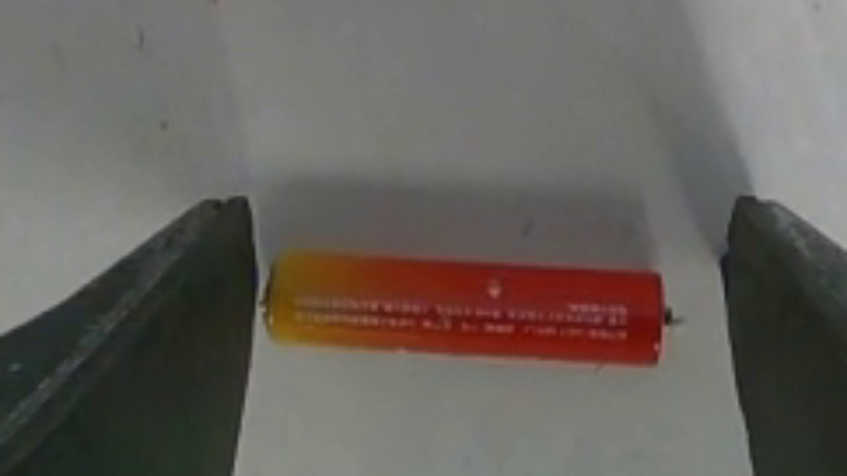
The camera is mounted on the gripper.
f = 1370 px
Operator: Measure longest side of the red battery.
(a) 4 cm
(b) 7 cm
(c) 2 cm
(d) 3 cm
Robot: (a)
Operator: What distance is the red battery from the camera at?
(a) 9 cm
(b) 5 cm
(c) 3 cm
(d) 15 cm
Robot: (d)
